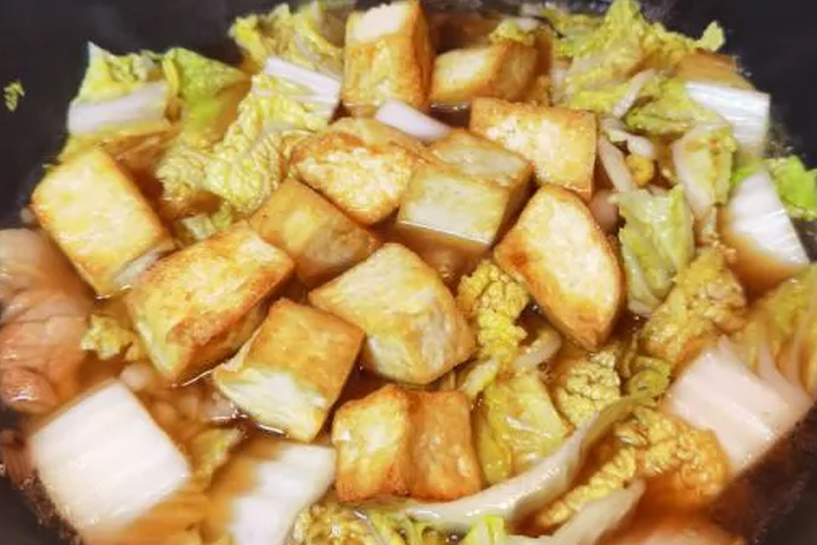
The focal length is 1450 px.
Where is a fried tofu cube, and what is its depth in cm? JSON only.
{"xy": [206, 299], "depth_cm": 34.7}
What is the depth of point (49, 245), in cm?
37.2
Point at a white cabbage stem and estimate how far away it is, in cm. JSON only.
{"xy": [524, 482], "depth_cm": 33.0}
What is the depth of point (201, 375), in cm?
35.4
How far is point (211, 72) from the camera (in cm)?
40.8
